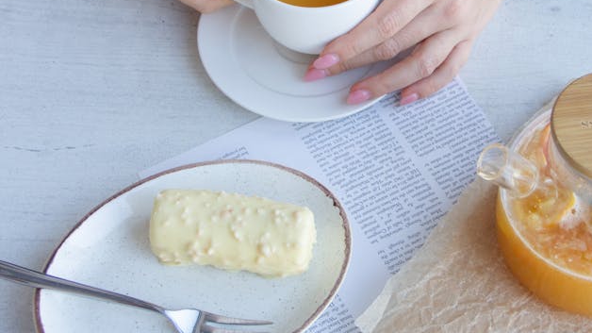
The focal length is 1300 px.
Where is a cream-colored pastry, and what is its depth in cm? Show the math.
Pixel: (232, 231)
Endpoints: (150, 221), (313, 241)
Size in pixels = sqrt((313 - 150)^2 + (241 - 221)^2) = 164 px
True size ≈ 10.4 cm
Distance = focal length * true size / size in pixels = 1300 * 10.4 / 164 = 82.4 cm
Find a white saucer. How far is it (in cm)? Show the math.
Pixel: (271, 71)
Endpoints: (197, 37), (363, 108)
Size in pixels = sqrt((363 - 197)^2 + (108 - 37)^2) = 181 px
True size ≈ 12.9 cm
Distance = focal length * true size / size in pixels = 1300 * 12.9 / 181 = 92.7 cm
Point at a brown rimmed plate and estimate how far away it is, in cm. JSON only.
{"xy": [206, 289], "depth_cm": 82.5}
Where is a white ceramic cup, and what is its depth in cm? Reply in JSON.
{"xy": [296, 17], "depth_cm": 86.6}
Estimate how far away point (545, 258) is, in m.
0.780
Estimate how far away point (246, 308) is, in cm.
81.5
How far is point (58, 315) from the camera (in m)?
0.809
